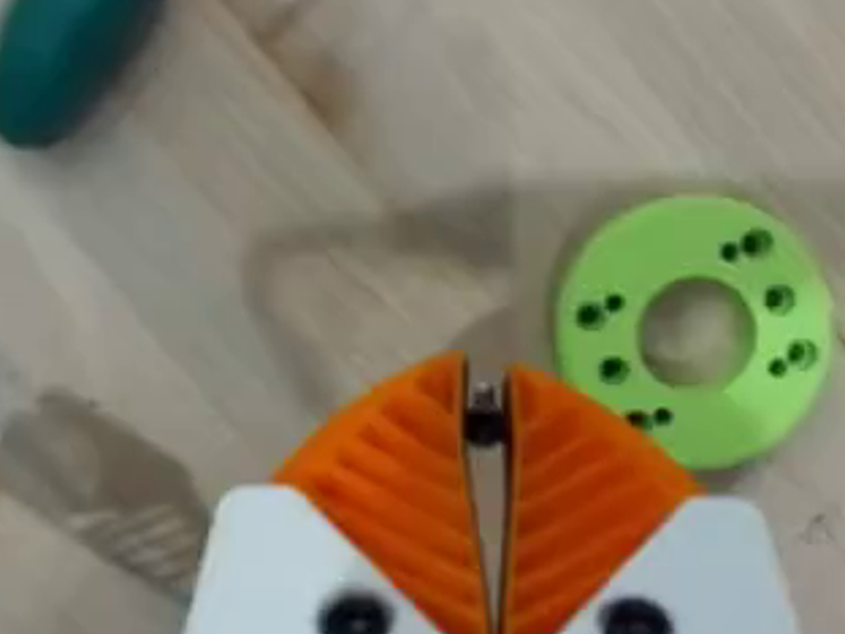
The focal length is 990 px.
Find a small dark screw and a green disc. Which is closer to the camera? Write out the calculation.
Small dark screw: pixel (635, 621), depth: about 12.1 cm
Green disc: pixel (689, 237), depth: about 31.9 cm
Compare the depths: 12.1 < 31.9
Closer: small dark screw
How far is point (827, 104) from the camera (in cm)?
33.1
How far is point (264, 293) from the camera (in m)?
0.338
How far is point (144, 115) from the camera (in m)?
0.330
